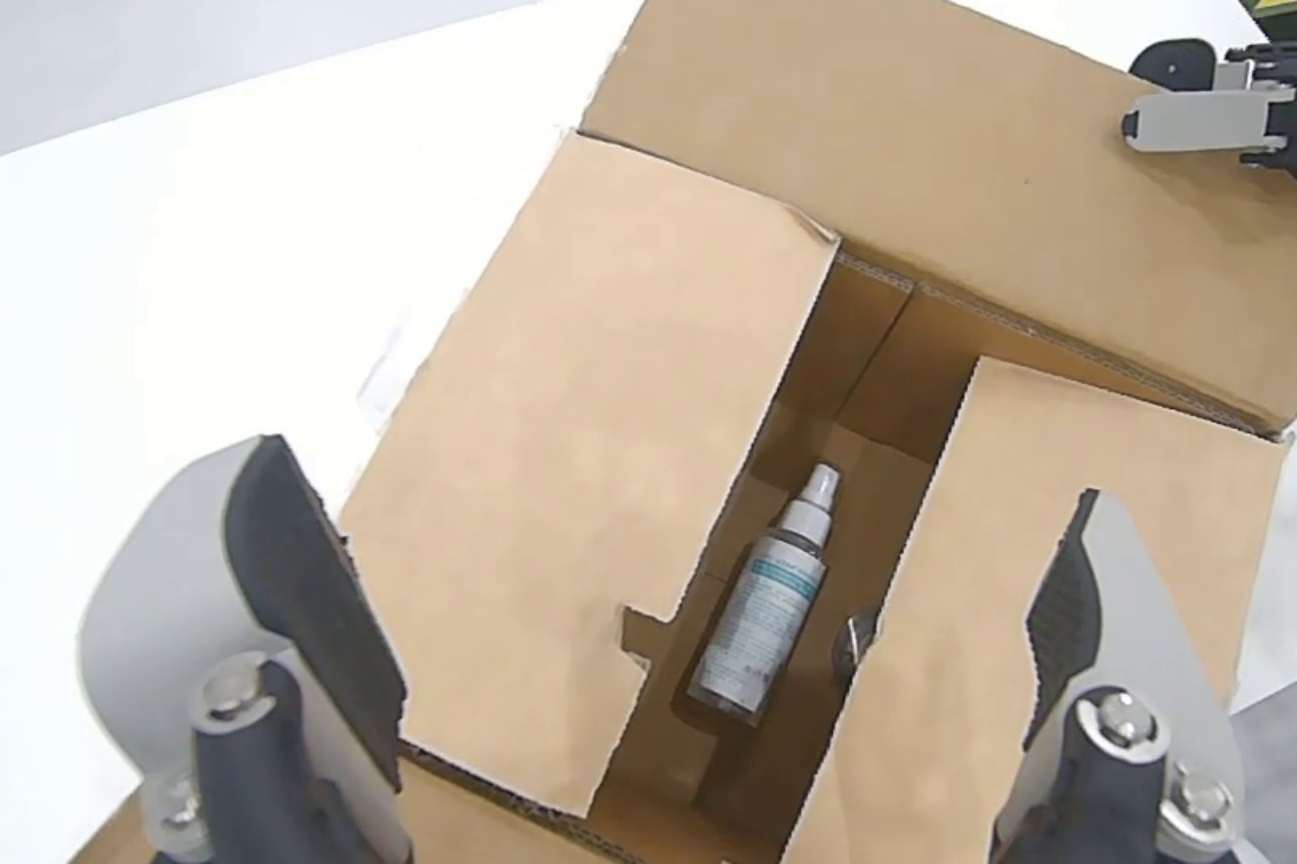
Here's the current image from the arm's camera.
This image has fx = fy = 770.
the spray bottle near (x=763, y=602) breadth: 1.5 inches
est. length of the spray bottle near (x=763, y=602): 5.3 inches
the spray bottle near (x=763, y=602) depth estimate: 14.7 inches
